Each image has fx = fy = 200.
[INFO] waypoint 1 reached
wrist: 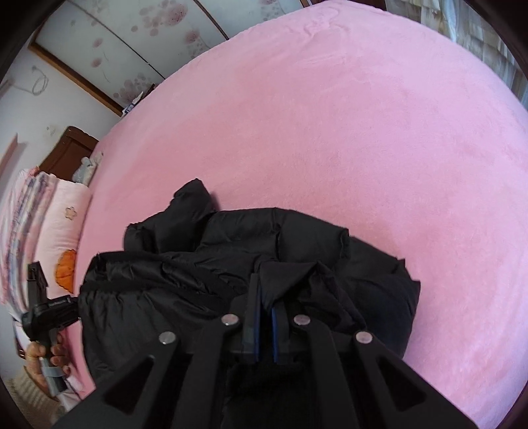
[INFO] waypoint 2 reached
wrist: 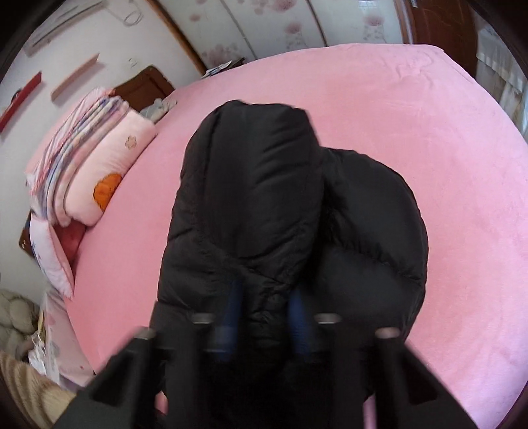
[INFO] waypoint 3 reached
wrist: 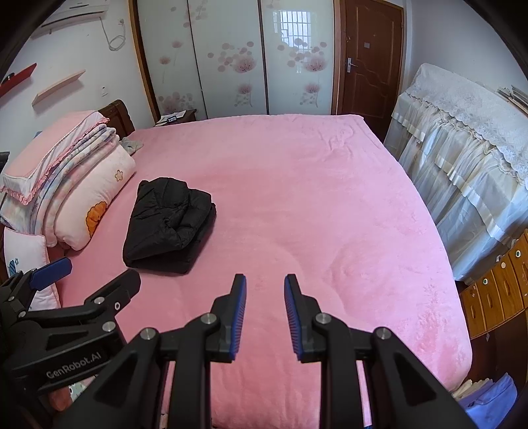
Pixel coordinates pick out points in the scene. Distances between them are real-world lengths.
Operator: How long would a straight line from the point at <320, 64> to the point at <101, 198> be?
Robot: 2.072 metres
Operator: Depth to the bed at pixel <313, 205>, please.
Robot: 0.705 metres
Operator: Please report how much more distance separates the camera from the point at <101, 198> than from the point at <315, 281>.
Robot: 0.208 metres
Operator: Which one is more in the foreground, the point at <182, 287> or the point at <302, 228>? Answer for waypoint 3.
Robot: the point at <182, 287>
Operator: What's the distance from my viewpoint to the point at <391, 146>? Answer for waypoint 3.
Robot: 1.545 metres
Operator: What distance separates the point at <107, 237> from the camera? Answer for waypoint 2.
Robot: 0.578 metres
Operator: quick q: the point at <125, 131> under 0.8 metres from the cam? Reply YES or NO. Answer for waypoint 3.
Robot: NO
